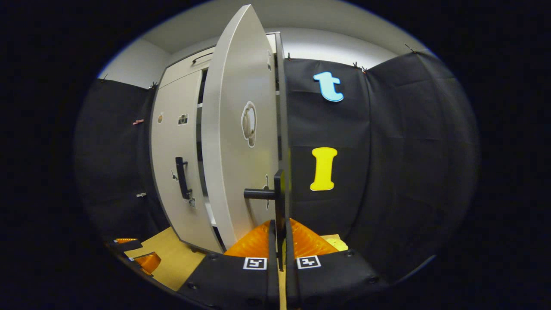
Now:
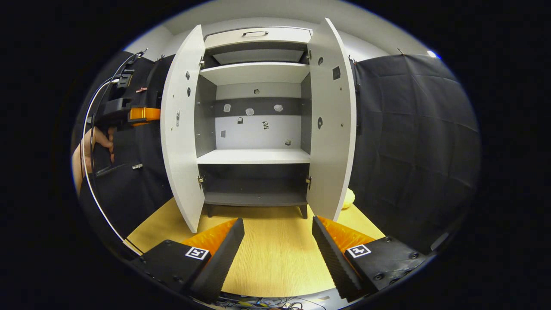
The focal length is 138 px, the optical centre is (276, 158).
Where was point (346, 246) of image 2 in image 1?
on the gripper
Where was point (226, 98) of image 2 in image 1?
hidden
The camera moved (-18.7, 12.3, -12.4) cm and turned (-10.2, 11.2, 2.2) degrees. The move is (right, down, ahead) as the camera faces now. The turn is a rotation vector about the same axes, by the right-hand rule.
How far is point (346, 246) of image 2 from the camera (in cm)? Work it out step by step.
Same point in image 1: it moves with the camera, so can't triangulate
Depth ~ 7.4 cm
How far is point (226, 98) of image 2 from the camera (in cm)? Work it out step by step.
Same point in image 1: hidden, so can't triangulate
Depth ~ 63.2 cm
